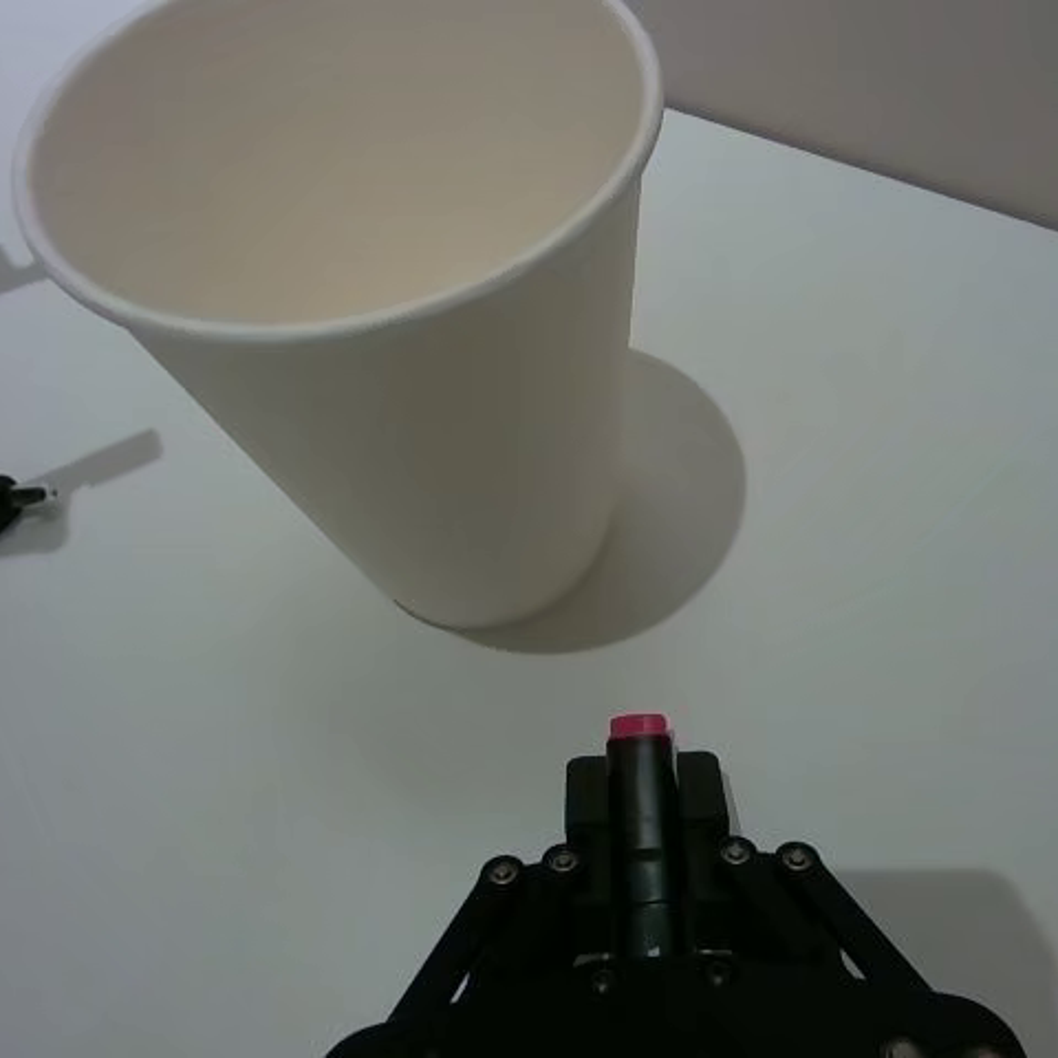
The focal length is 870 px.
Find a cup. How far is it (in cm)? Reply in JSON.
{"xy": [353, 210], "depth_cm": 16.5}
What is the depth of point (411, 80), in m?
0.149
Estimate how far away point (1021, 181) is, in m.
0.253
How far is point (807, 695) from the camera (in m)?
0.196
